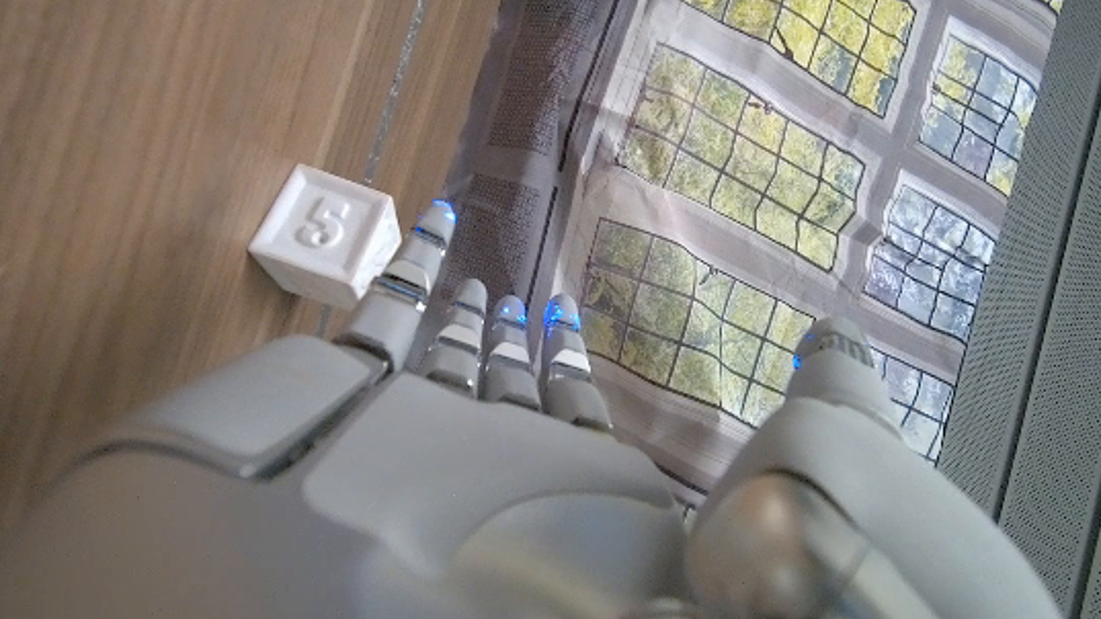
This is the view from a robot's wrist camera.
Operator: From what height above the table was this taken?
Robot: 0.137 meters.
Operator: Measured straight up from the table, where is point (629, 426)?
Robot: 0.323 meters.
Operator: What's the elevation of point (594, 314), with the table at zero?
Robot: 0.237 meters.
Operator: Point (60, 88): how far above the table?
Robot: 0.000 meters.
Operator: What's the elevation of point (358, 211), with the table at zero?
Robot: 0.041 meters.
